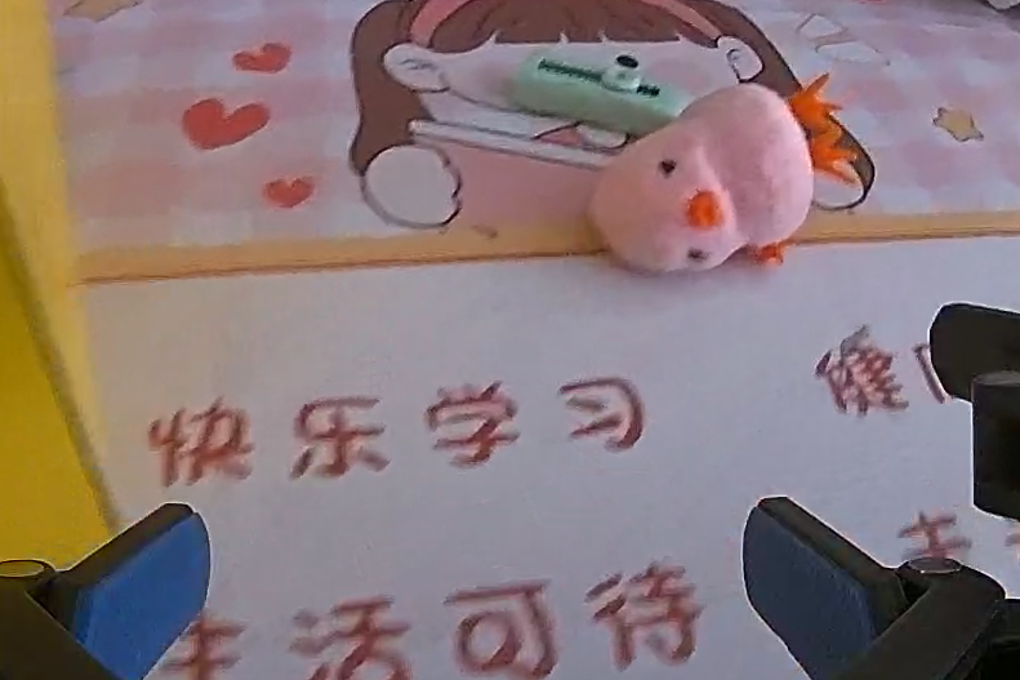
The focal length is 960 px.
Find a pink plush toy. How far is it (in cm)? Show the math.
Position in the image: (725, 181)
Endpoints: (712, 92), (728, 259)
Span in the image = √((728 − 712)² + (259 − 92)²) = 168 px
Physical span ≈ 5.4 cm
Distance = focal length × physical span / span in the image = 960 × 5.4 / 168 = 30.9 cm
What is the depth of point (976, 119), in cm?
41.2
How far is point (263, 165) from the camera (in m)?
0.341
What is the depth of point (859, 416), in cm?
27.7
